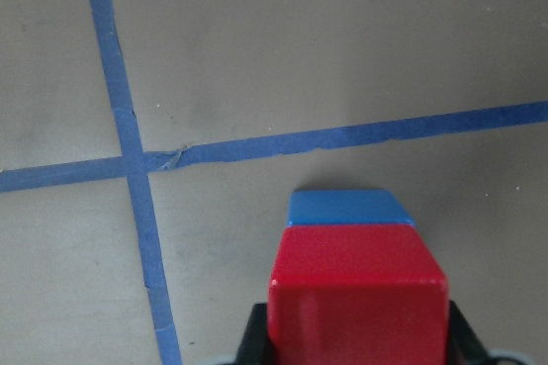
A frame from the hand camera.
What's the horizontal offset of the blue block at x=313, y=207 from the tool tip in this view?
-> Left by 14 millimetres
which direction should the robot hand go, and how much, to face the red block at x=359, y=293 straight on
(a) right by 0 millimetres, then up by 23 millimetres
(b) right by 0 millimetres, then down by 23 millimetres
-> (a) right by 0 millimetres, then up by 23 millimetres
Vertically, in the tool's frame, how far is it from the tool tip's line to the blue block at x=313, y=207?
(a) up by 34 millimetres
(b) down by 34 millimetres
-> (a) up by 34 millimetres
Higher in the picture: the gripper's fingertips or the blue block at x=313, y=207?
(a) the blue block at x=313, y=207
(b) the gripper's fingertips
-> (a) the blue block at x=313, y=207
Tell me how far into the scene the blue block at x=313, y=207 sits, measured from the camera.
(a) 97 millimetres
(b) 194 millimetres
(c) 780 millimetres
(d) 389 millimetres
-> (b) 194 millimetres
